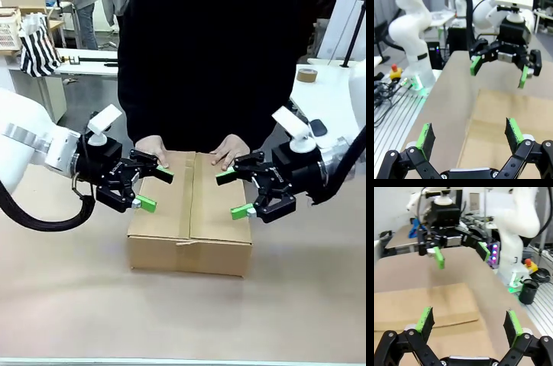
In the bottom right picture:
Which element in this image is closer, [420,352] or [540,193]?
[420,352]

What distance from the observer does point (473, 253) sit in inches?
28.87

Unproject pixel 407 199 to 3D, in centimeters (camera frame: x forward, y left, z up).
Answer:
(234.5, 115.2, 161.5)

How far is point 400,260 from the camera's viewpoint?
69.8 centimetres

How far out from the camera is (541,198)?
7.243 ft

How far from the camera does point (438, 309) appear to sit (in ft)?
0.878

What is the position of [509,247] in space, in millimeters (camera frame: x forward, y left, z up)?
(612, -220, 138)

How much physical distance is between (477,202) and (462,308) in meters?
2.271

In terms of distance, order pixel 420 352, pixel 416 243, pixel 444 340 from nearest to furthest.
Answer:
pixel 420 352
pixel 444 340
pixel 416 243

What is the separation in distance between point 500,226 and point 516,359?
621 millimetres

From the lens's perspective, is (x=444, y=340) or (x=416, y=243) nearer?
(x=444, y=340)

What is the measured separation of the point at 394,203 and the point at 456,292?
9.372ft

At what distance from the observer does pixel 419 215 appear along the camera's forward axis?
0.305 metres

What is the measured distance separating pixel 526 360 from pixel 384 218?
310.5 cm

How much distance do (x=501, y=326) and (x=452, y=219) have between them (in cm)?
30.4

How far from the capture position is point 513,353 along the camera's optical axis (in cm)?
7.6

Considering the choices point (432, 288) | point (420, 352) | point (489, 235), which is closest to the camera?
point (420, 352)

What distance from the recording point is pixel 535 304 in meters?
0.599

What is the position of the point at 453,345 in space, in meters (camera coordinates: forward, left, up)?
(0.201, 0.017, -0.113)

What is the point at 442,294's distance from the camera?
0.308 metres

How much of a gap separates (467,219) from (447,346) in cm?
206.1

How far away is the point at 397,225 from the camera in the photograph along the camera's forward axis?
2.557 meters

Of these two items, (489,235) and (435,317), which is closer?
(435,317)
